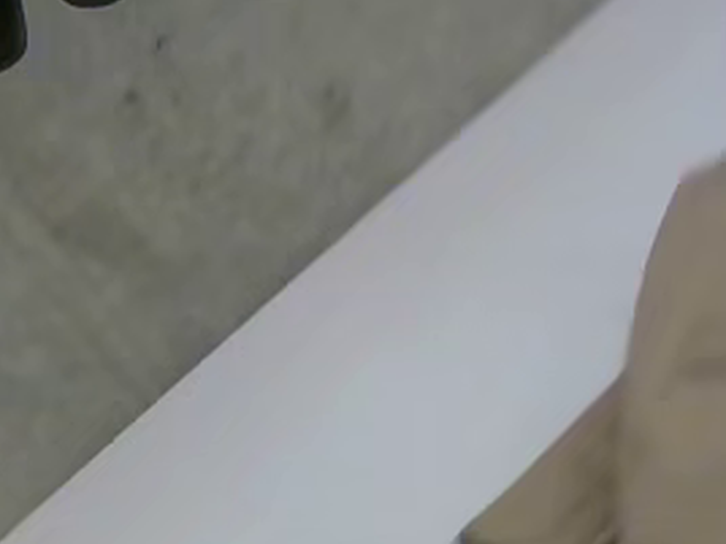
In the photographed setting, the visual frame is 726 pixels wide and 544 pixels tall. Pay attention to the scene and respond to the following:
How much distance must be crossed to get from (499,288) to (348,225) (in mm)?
237

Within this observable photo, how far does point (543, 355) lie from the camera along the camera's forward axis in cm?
42.7

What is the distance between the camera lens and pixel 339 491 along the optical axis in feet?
1.420

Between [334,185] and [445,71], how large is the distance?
0.120 metres

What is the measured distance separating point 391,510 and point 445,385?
0.072 metres

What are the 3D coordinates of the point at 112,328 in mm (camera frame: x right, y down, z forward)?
(-152, 35, 637)

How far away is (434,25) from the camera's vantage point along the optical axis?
754 millimetres

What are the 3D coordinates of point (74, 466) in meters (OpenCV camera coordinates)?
(-0.174, 0.117, 0.623)

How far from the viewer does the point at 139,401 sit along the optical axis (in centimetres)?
64.5

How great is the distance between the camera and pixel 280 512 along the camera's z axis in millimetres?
446

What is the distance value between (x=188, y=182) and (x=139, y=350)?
10.8 centimetres

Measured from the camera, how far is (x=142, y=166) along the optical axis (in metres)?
0.646

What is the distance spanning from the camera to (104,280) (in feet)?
2.080

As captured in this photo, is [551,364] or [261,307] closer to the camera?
[551,364]

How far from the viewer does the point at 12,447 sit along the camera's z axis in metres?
0.605

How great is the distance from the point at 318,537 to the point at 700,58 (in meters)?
0.354

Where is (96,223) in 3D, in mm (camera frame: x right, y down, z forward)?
(-160, -29, 632)

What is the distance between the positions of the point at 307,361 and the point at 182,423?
0.087m

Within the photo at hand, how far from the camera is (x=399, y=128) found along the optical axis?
74.1 centimetres
